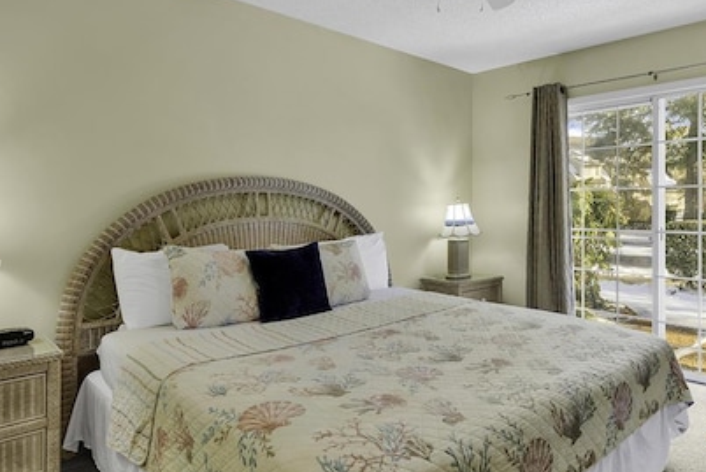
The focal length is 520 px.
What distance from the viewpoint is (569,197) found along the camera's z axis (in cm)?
418

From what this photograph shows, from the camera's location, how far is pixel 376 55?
4.17 metres

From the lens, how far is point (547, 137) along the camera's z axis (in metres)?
4.16

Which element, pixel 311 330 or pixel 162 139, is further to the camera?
pixel 162 139

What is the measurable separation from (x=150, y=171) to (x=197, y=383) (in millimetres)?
1660

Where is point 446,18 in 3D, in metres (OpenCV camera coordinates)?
(0.65, -1.50, 3.46)

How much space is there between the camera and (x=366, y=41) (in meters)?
4.08

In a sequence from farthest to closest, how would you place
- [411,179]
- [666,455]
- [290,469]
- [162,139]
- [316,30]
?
[411,179], [316,30], [162,139], [666,455], [290,469]

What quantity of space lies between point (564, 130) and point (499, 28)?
1.05m

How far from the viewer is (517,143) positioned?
4576 millimetres

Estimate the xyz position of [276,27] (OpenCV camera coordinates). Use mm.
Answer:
(-504, -1434, 3607)

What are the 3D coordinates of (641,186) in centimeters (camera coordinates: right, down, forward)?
(225, -38, 379)

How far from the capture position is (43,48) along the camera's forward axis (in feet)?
9.32

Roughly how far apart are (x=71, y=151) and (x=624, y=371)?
2.90 metres

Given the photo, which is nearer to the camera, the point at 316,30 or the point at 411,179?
the point at 316,30

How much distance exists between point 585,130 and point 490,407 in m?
3.30

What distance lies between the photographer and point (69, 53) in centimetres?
291

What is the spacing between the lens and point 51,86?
288 centimetres

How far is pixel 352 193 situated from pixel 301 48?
1126 mm

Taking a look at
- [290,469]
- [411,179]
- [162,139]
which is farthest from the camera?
[411,179]

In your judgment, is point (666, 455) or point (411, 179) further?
point (411, 179)

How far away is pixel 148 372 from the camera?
217 centimetres

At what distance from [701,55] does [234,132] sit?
128 inches
